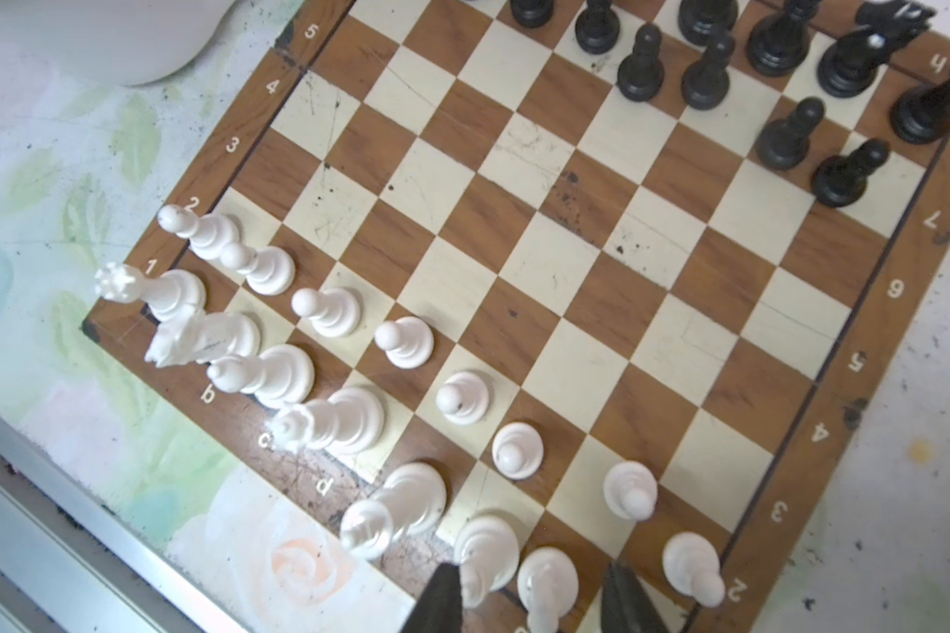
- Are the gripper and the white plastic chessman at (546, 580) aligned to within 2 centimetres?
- no
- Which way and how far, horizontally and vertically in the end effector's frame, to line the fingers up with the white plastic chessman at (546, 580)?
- right by 0.6 centimetres, down by 4.3 centimetres
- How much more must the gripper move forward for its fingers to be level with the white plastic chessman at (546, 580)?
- 3.3 centimetres
